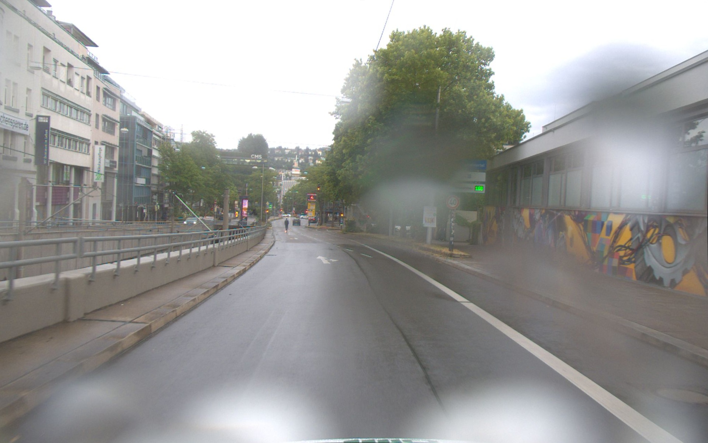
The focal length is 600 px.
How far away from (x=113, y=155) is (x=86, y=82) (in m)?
15.9

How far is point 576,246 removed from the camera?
23.7 metres

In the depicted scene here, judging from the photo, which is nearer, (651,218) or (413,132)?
(651,218)

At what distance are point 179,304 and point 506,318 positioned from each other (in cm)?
530

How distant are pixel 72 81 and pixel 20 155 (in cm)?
1452

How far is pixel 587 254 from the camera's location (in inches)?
880

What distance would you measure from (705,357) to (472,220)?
50.0m

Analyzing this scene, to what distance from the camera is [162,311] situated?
885 cm

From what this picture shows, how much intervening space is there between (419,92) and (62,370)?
3482 cm

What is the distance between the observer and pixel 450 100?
114ft

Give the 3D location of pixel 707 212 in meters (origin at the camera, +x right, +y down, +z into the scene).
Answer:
(8.41, -0.12, 14.40)

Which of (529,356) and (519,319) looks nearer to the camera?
(529,356)

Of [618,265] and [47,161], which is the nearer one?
[618,265]

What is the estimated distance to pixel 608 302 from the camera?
440 inches

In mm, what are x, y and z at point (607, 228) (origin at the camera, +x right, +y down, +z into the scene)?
(8468, 340, 20319)

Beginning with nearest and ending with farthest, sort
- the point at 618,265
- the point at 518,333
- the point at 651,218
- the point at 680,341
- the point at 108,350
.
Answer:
the point at 108,350
the point at 680,341
the point at 518,333
the point at 651,218
the point at 618,265

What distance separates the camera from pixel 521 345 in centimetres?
761

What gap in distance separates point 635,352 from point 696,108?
32.8 ft

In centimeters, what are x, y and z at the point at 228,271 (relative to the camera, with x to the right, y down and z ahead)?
(-358, 139, 1616)

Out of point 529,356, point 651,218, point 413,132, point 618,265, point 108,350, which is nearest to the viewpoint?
point 108,350

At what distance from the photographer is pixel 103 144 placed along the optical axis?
72220mm

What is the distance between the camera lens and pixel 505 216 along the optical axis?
39.4m

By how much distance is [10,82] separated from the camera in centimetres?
4485
